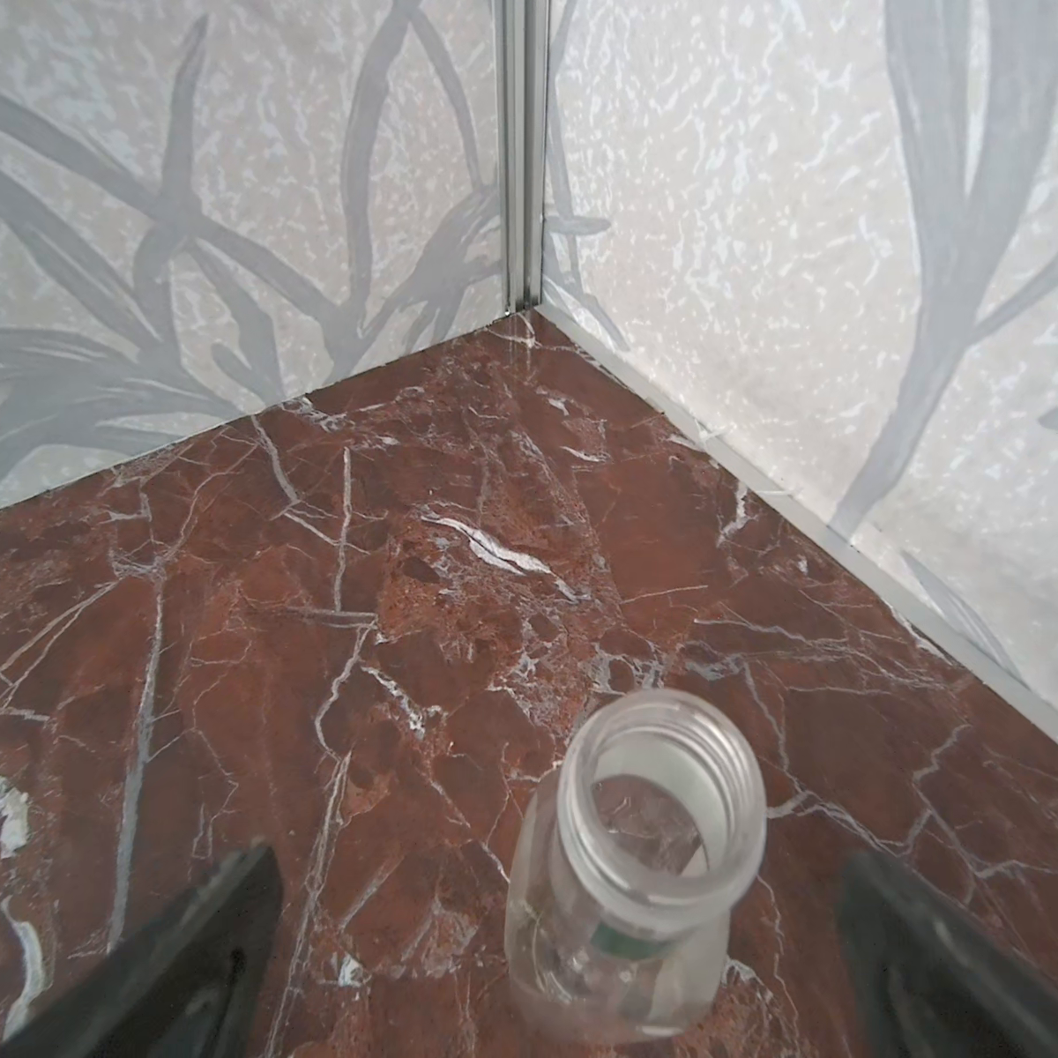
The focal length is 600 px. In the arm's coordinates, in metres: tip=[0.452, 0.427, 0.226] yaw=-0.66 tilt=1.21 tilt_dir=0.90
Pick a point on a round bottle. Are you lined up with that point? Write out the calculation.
Round bottle: pixel (639, 850)
Going straight down, the gripper lands at: (541, 1026)
Error right in the image: about 0.017 m
Error up in the image: about 0.009 m
Image right, in the arm's axes = (cos(yaw), sin(yaw)) = (cos(-0.66), sin(-0.66)) = (0.790, -0.613)
Image up, in the arm's axes = (-sin(yaw), cos(yaw)) = (0.613, 0.790)
Move = error right * image right + error up * image up = 0.017 * (0.790, -0.613) + 0.009 * (0.613, 0.790) = (0.019, -0.003) m
New position = tip + move = (0.452, 0.427) + (0.019, -0.003) = (0.471, 0.424) m
Distance to move = sqrt(0.019^2 + (-0.003)^2) = 0.019 m
Lined up (within 0.02 m)? 0.019 < 0.02, so yes
